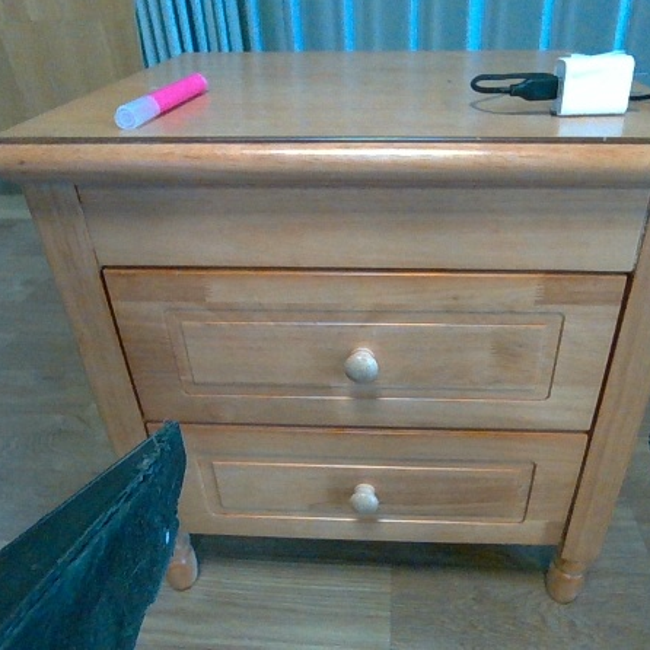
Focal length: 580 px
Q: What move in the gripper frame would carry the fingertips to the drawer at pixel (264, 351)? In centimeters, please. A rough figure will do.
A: left by 9 cm, down by 18 cm, forward by 29 cm
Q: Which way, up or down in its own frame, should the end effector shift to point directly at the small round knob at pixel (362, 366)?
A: down
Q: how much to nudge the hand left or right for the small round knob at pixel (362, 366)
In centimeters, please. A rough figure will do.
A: left by 1 cm
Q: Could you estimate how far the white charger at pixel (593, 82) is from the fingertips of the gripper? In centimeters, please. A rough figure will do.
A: 36 cm
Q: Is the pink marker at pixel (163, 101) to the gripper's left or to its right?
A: left
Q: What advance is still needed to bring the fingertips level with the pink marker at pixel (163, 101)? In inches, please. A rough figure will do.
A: 14 in
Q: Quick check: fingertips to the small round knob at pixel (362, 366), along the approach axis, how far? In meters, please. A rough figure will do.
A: 0.27 m
